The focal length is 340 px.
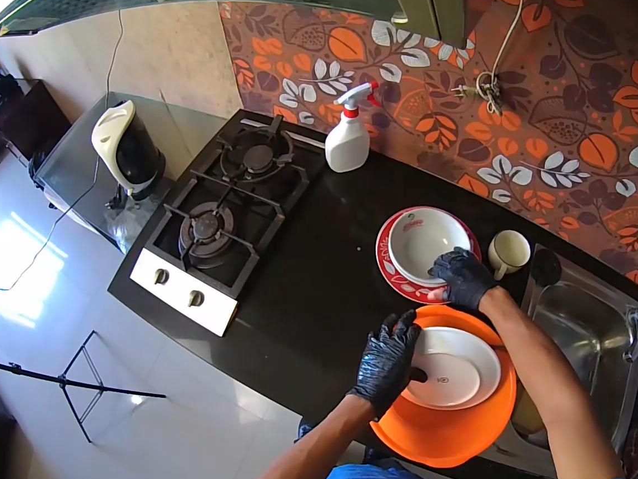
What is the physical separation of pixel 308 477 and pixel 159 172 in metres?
0.900

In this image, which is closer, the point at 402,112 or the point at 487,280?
the point at 487,280

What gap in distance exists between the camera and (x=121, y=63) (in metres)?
1.019

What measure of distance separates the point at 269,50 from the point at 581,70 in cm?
64.4

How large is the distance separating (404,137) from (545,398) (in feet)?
2.047

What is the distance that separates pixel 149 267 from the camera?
2.393ft

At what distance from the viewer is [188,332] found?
0.686 m

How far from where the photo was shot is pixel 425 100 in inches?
24.88

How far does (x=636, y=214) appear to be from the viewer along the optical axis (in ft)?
1.619

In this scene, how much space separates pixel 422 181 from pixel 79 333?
5.873 feet

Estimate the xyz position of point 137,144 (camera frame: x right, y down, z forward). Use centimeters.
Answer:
(-54.0, -29.0, 88.0)

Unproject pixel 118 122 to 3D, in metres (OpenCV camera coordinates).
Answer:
(-0.529, -0.316, 0.745)

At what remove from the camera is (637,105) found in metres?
0.342

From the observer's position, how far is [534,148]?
56.5 cm

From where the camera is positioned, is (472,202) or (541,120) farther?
(472,202)

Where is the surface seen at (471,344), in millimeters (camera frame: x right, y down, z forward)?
(226, 156, 458)

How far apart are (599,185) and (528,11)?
38.8 centimetres

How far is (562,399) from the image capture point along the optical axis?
0.909 feet

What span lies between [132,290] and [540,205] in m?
0.976

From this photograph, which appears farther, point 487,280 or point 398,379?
point 487,280

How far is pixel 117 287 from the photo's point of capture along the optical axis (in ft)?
2.421

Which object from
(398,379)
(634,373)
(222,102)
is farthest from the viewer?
(222,102)

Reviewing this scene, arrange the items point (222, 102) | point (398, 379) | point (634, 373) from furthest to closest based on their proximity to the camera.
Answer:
point (222, 102), point (634, 373), point (398, 379)
